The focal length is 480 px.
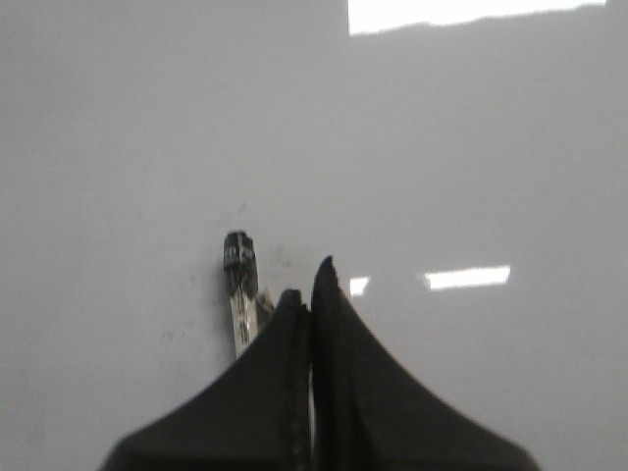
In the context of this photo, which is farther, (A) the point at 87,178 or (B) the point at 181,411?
(A) the point at 87,178

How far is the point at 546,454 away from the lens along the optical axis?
313mm

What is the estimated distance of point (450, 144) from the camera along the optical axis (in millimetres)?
361

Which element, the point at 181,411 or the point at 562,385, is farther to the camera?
the point at 562,385

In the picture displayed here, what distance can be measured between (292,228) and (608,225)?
0.23 metres

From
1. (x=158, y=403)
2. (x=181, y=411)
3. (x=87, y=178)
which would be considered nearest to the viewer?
(x=181, y=411)

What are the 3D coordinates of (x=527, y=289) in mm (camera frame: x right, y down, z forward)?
(148, 53, 338)

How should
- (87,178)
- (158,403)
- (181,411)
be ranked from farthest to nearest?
(87,178) > (158,403) > (181,411)

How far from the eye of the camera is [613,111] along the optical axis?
14.40 inches

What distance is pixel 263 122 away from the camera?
36.5cm

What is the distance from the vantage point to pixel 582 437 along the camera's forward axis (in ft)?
1.04

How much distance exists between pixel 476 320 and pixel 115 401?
0.813ft

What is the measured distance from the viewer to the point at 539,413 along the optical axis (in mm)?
319

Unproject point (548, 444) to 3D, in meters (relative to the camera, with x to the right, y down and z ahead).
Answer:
(0.151, 0.149, 0.315)

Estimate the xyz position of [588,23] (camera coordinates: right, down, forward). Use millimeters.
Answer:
(214, -150, 380)

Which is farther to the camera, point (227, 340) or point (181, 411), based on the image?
point (227, 340)

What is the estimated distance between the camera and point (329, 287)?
0.11 metres

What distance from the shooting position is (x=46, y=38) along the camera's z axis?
377mm

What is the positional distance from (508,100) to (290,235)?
0.20 meters

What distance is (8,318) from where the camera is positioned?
1.083 feet

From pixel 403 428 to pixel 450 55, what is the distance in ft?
1.18

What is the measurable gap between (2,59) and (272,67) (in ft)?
0.68

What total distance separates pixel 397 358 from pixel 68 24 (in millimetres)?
355
